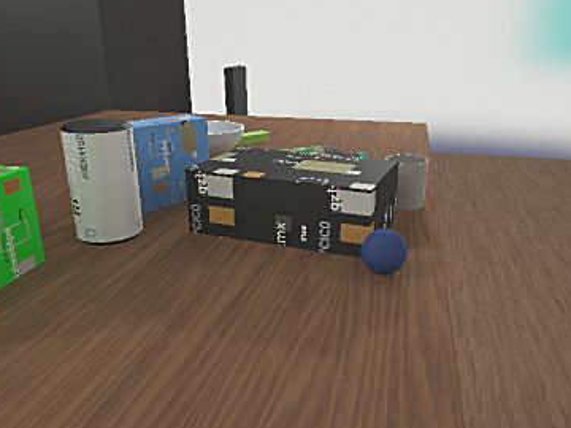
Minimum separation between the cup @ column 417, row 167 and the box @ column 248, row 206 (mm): 38
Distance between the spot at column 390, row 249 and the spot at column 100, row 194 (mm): 293
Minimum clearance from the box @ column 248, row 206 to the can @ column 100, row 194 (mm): 50
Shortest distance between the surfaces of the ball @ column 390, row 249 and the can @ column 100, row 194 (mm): 246
